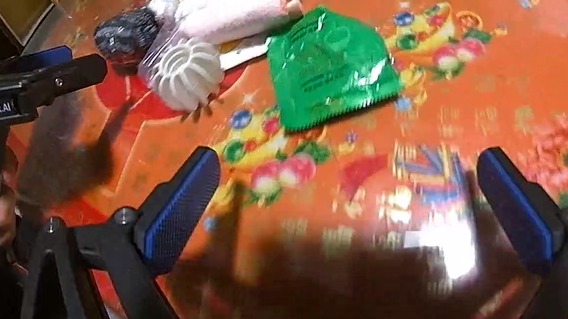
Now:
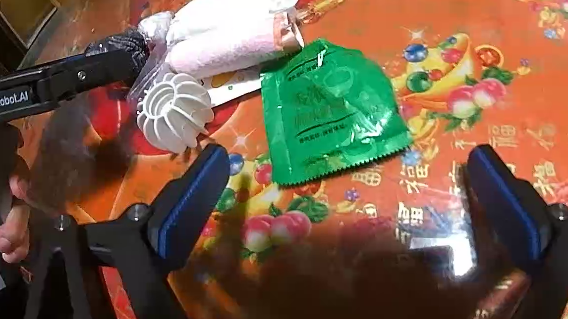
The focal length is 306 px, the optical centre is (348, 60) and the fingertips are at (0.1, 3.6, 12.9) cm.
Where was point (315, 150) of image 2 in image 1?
[318, 97]
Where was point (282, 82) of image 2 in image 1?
[286, 43]
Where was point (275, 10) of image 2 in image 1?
out of view
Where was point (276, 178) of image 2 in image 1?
[283, 123]
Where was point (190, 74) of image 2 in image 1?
[203, 38]
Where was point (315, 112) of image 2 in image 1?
[317, 65]
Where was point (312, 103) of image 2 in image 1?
[314, 58]
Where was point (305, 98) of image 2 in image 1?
[308, 54]
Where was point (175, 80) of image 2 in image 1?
[190, 43]
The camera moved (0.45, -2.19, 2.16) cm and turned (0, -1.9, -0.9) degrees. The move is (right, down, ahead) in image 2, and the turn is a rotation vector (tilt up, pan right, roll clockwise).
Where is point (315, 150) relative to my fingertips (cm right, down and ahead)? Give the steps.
Same point in image 1: (318, 97)
Lens distortion: too large to triangulate
Estimated depth ≈ 13.1 cm
Right of the camera = (x - centre x) · depth / focal length = (315 - 348) · 13.1 / 306 = -1.4 cm
Down from the camera = (y - centre y) · depth / focal length = (150 - 60) · 13.1 / 306 = 3.9 cm
Offset = (right, down, depth) - fingertips = (-1.4, 3.9, 13.1) - (0.1, 3.6, 12.9) = (-1.5, 0.3, 0.2) cm
Between the fingers? yes
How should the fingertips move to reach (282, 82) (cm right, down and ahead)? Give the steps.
Same point in image 1: (286, 43)
Lens distortion: small
With the camera's turn undone = (286, 43) rotated by (0, 1.9, 0.9) degrees = (297, 42)
Parallax in y = 42 - 82 = -40 px
Pixels from centre = 42 - 60 = -18 px
Depth = (focal length · move down - pixels from centre · move ahead) / parallax = (306 · (-2.19) - (-18) · 2.16) / (-40) = (-670.14 - (-38.88)) / (-40) = -631.26 / (-40) = 15.8 cm
Right of the camera = (x - centre x) · depth / focal length = (282 - 348) · 15.8 / 306 = -3.4 cm
Down from the camera = (y - centre y) · depth / focal length = (82 - 60) · 15.8 / 306 = 1.1 cm
Offset = (right, down, depth) - fingertips = (-3.4, 1.1, 15.8) - (0.1, 3.6, 12.9) = (-3.5, -2.5, 2.9) cm
Between the fingers? no
